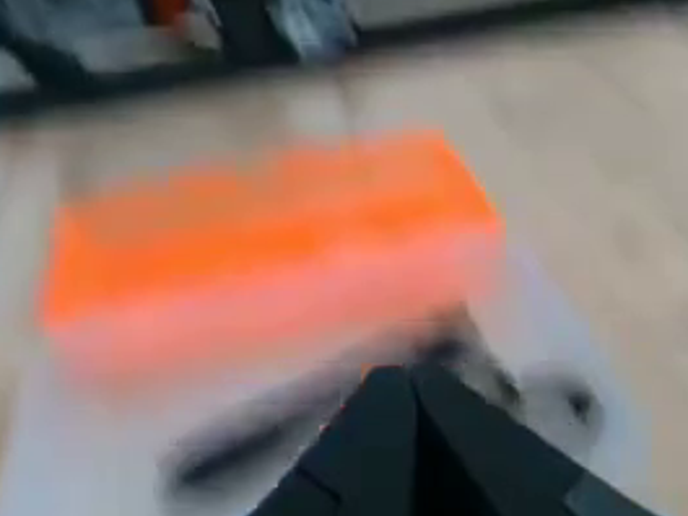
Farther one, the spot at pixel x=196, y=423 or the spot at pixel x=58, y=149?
The spot at pixel x=58, y=149
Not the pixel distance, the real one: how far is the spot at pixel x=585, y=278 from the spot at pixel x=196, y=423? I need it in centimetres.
19 cm
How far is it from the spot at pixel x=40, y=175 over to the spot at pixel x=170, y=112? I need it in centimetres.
11 cm
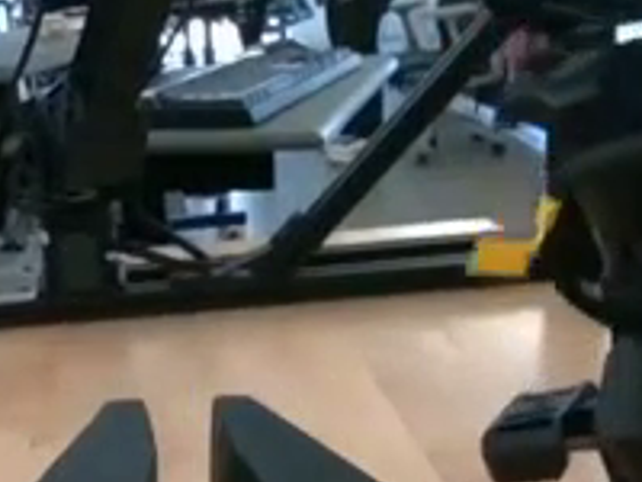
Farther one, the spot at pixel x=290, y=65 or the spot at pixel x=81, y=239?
The spot at pixel x=290, y=65
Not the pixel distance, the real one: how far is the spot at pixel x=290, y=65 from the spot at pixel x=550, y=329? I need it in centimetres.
71 cm
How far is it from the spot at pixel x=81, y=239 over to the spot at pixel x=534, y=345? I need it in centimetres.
32 cm
